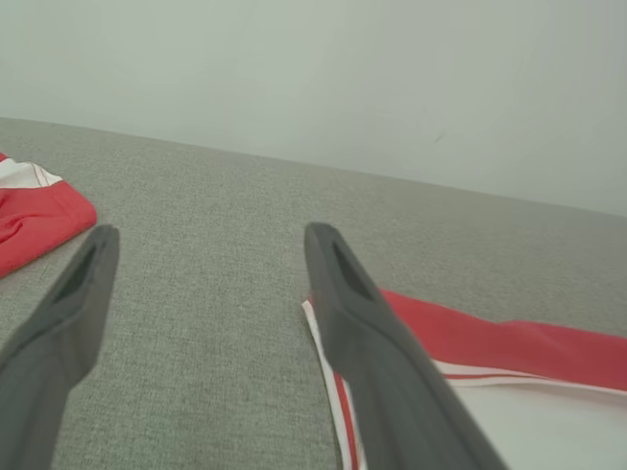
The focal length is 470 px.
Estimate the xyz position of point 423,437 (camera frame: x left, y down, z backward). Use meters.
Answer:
(-0.015, 0.027, -0.067)

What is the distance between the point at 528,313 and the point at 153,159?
0.293 m

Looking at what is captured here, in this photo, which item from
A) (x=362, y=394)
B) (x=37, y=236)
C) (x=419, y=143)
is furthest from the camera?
(x=419, y=143)

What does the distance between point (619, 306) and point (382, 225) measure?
0.159 metres

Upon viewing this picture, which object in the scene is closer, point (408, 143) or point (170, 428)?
point (170, 428)

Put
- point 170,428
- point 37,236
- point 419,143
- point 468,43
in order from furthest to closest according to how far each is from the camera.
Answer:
point 419,143 → point 468,43 → point 37,236 → point 170,428

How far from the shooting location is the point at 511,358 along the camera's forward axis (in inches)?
10.32

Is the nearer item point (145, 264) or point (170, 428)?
point (170, 428)

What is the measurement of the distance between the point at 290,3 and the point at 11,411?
1.816ft

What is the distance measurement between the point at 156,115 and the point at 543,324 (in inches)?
18.61

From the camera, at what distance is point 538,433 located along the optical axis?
0.777 ft

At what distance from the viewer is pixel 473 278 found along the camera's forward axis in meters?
0.333

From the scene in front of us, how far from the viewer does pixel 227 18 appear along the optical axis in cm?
52.4

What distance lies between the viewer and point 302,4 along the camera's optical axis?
53.2 cm

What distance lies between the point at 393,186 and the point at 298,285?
20.3 centimetres

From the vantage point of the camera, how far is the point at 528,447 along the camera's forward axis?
0.759 feet

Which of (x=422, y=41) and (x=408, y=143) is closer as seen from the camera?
(x=422, y=41)

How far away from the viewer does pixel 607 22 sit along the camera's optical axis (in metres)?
0.599

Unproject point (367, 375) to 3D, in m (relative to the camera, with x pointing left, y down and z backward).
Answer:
(-0.008, 0.023, -0.079)

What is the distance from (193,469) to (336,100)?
0.499 metres

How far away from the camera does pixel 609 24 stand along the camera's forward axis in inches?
23.66

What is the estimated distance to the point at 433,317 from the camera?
276 millimetres

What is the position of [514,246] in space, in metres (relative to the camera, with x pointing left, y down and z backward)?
(-0.149, 0.009, -0.391)
